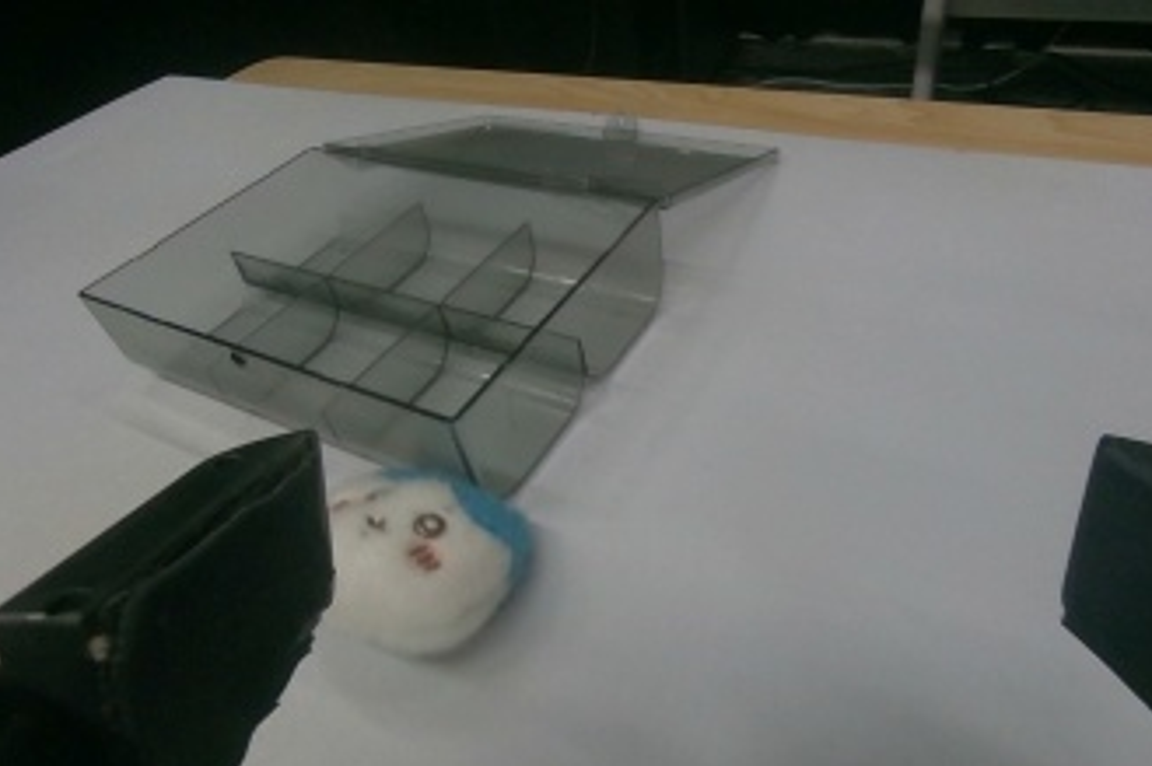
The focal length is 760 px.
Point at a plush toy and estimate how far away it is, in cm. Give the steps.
Location: (432, 540)
Endpoints: (430, 473), (430, 652)
Size in pixels = 652 - 473 = 179 px
True size ~ 4.8 cm
Distance from the camera = focal length * true size / size in pixels = 760 * 4.8 / 179 = 20.4 cm
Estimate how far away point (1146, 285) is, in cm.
27.8
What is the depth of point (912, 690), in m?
0.18
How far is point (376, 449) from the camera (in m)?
0.24
